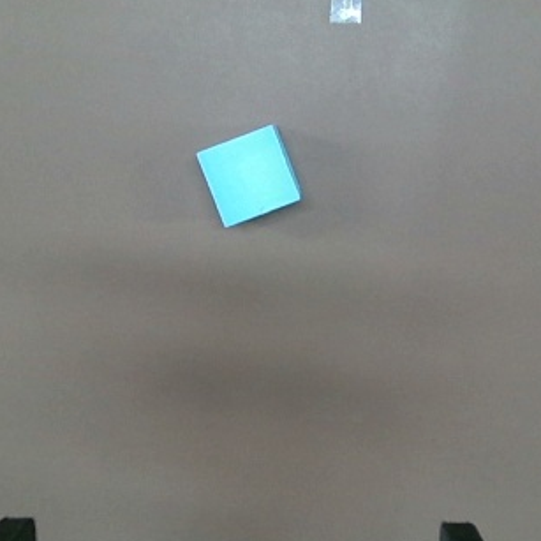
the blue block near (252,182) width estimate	2.6 inches
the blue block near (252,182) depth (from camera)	20.4 inches
